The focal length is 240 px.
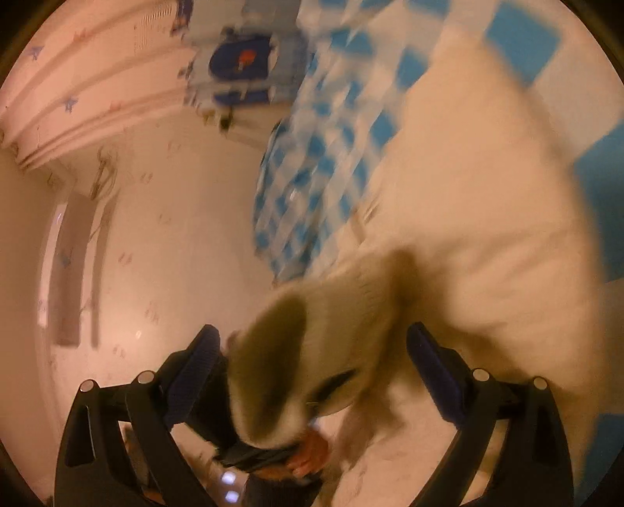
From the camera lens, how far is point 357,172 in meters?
0.41

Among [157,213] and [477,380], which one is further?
[157,213]

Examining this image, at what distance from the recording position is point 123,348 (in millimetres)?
948

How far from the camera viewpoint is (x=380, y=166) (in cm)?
32.2

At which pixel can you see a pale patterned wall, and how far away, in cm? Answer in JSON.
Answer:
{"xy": [156, 234], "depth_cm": 108.8}

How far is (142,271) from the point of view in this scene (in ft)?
3.43

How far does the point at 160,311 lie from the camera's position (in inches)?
39.97

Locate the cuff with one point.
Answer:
[281,351]

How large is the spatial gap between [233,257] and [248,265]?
83 mm

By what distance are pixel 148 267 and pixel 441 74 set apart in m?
1.35

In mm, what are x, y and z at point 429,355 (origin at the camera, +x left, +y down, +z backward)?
(-53, 43, -94)

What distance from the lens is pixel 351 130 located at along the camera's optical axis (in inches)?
16.13

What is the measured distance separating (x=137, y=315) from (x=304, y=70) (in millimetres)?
1336

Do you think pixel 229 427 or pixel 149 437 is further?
pixel 229 427

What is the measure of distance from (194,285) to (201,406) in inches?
40.71

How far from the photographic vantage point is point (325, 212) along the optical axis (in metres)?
0.61

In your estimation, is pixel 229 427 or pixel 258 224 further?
pixel 258 224

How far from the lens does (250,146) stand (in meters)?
1.14

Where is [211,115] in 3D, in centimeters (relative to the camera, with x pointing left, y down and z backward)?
(49.0, -71.1, -94.1)
